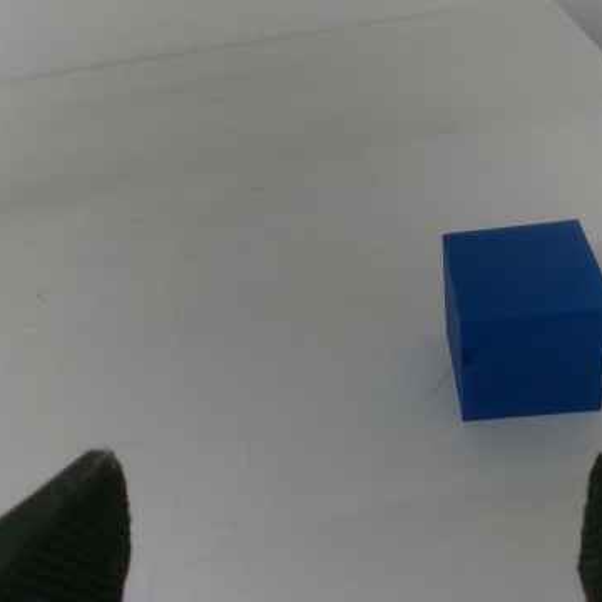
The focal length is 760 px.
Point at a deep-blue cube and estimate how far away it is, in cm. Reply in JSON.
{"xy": [527, 318], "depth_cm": 24.8}
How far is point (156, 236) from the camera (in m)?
0.409
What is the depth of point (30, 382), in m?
0.333
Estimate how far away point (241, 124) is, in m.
0.500
